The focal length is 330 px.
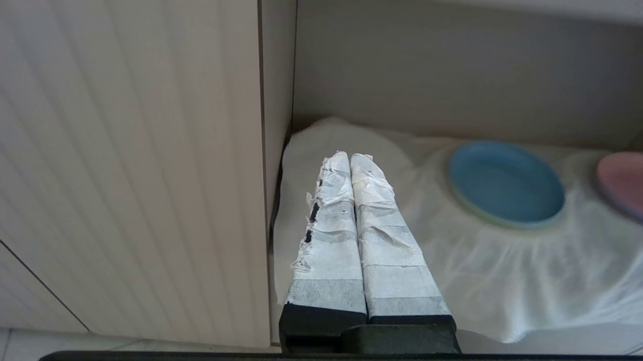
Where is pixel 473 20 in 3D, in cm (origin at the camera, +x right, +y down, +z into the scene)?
(27.7, -30.1, 59.7)

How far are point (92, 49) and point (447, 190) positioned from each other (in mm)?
532

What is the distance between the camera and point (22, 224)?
45.3 cm

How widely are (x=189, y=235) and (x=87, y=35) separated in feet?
0.876

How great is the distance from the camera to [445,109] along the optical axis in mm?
718

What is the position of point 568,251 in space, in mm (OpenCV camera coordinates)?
(399, 109, 526)

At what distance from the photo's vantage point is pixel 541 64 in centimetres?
64.7

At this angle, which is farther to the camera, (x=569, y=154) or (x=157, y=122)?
(x=569, y=154)

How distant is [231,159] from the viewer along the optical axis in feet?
1.197

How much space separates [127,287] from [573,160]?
89.4 cm

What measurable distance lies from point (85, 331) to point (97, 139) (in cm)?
60.0

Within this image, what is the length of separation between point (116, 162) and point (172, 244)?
0.501ft

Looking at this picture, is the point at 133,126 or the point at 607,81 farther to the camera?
the point at 607,81

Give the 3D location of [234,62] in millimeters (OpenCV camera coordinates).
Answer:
(-78, -110, 292)

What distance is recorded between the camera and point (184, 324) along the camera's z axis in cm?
66.6

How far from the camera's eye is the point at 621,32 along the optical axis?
60.6 cm

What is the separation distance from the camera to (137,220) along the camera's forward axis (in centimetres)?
44.0

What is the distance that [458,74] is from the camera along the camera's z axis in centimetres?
66.7

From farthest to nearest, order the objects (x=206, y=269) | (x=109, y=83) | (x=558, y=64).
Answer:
(x=558, y=64), (x=206, y=269), (x=109, y=83)

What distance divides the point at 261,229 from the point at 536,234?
43.4 centimetres

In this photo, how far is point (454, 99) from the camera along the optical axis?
0.703 m

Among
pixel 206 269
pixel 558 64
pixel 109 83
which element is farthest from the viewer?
pixel 558 64

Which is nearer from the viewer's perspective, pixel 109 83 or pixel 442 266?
pixel 109 83
